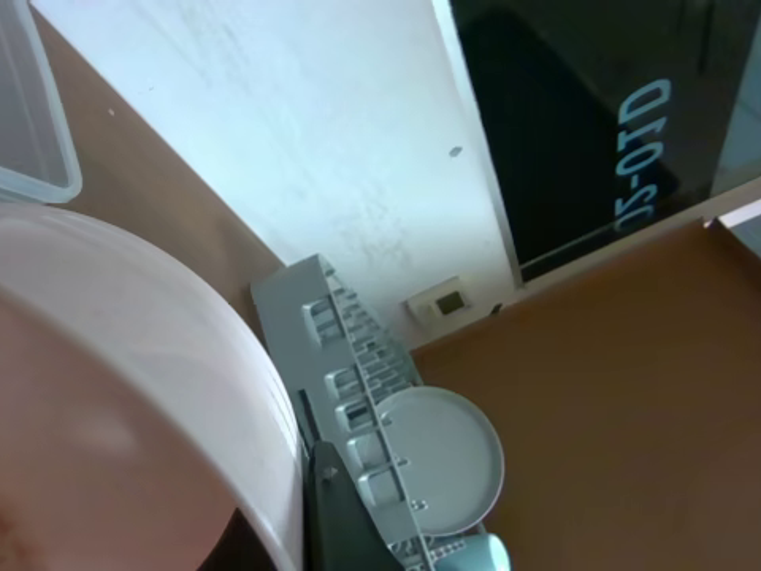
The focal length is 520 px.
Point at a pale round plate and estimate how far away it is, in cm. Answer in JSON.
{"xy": [439, 430], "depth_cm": 69.5}
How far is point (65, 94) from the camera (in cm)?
48.7
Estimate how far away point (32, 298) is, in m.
0.068
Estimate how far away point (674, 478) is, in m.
0.900
